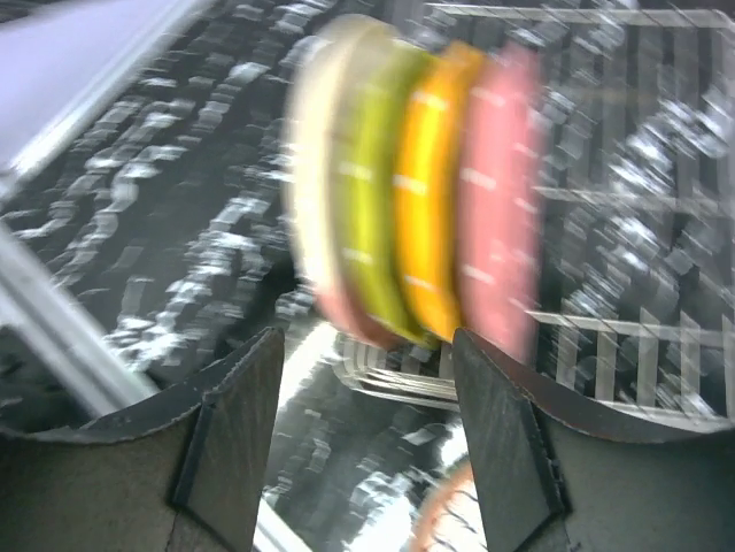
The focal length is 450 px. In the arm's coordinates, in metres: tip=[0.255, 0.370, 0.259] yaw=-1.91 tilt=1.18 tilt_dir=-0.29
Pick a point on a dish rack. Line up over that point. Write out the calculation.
Dish rack: pixel (634, 77)
Going straight down, the gripper lands at: (410, 389)
Offset right in the image ≈ 0.227 m
Offset up in the image ≈ 0.286 m
Image right, in the arm's axes = (cos(yaw), sin(yaw)) = (cos(-1.91), sin(-1.91)) = (-0.333, -0.943)
Image up, in the arm's axes = (-sin(yaw), cos(yaw)) = (0.943, -0.333)
Move = offset right * image right + offset up * image up = 0.227 * (-0.333, -0.943) + 0.286 * (0.943, -0.333) = (0.194, -0.309) m
New position = tip + move = (0.255, 0.370) + (0.194, -0.309) = (0.449, 0.061) m
Distance to move = sqrt(0.194^2 + (-0.309)^2) = 0.365 m
Lined up before moving (within 0.02 m)? 0.365 >= 0.02, so no
